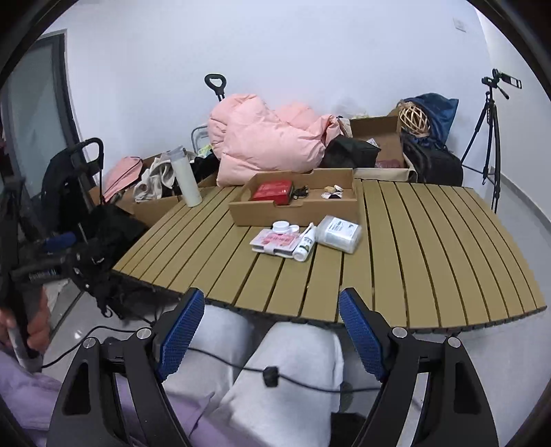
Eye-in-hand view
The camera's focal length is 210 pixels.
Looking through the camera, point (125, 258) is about 543 mm away.
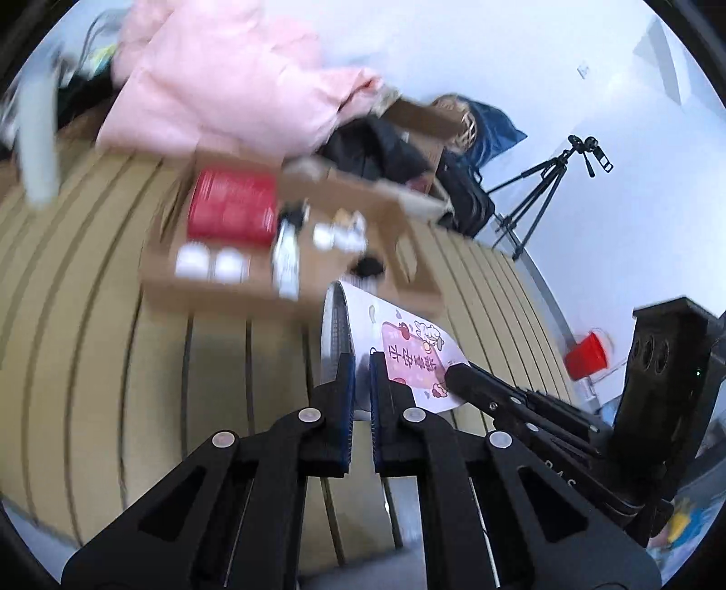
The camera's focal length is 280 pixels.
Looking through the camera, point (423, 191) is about 694 mm away.
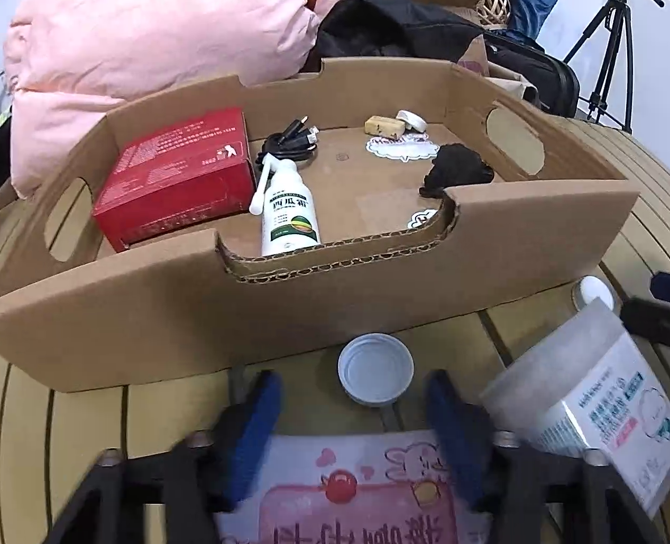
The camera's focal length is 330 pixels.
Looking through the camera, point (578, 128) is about 340 mm away.
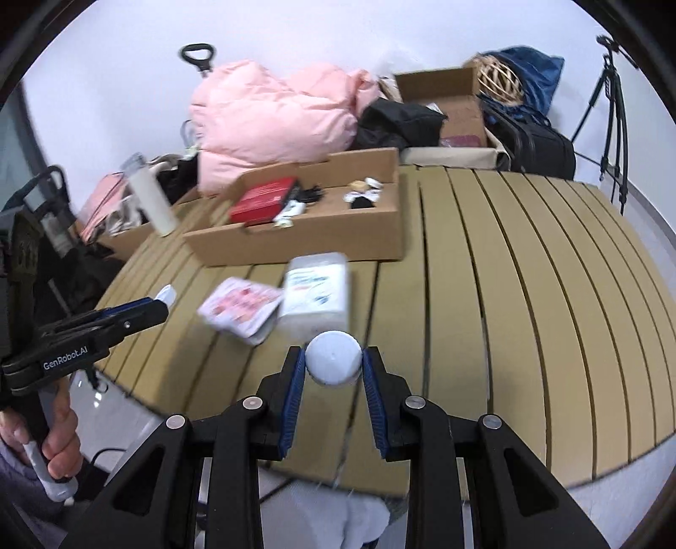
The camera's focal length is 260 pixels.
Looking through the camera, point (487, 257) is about 269 mm away.
